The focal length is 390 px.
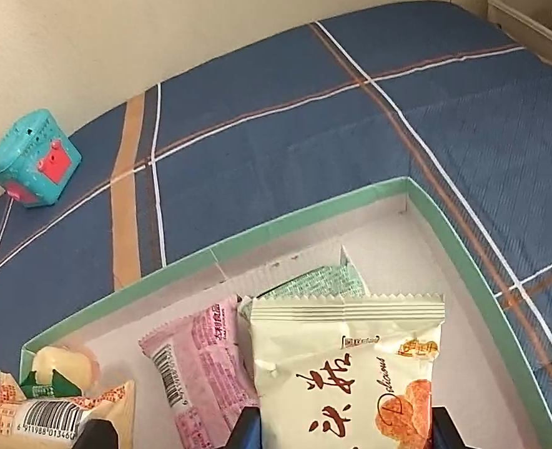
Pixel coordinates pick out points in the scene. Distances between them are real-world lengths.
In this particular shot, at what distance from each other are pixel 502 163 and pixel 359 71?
0.17 m

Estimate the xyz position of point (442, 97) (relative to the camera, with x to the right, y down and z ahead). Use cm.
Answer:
(13.5, -11.6, 29.7)

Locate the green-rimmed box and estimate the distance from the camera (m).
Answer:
[461,262], 0.182 m

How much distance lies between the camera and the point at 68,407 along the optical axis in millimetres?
131

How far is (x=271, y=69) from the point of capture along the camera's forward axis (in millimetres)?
390

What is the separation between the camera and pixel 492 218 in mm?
216

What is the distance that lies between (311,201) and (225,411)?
0.496 ft

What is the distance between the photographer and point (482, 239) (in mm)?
210

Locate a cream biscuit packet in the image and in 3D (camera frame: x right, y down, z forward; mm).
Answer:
(343, 421), at (19, 56, 99)

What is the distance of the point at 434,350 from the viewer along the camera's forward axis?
109mm

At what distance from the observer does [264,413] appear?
10.7cm

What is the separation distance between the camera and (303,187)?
0.27 meters

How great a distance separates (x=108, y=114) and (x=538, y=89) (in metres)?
0.48

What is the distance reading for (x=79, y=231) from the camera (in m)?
0.33

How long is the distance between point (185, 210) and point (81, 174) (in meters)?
0.18

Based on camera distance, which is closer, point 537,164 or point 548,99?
point 537,164

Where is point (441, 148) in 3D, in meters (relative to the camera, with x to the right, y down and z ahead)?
(0.118, -0.061, 0.261)

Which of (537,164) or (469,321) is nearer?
(469,321)

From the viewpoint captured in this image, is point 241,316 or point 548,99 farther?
point 548,99
